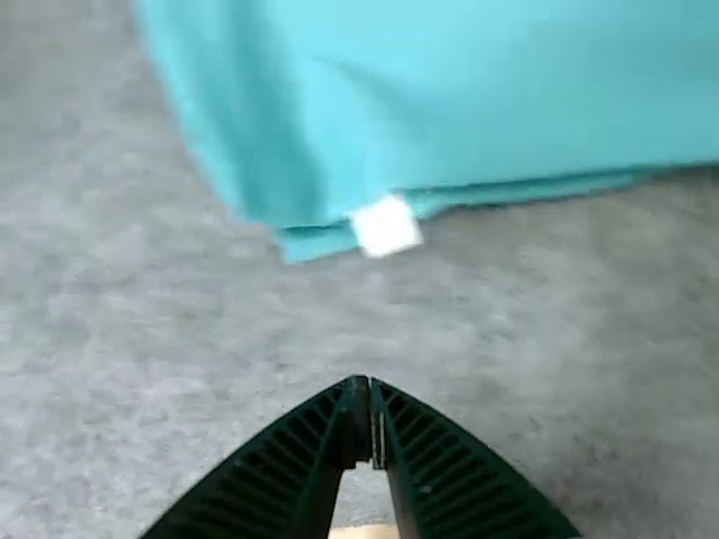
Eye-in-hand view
| the white tag z-depth (metres) | 0.15 |
